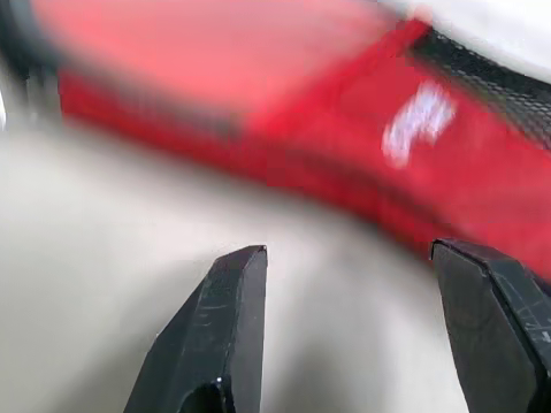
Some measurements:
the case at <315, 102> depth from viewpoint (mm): 151
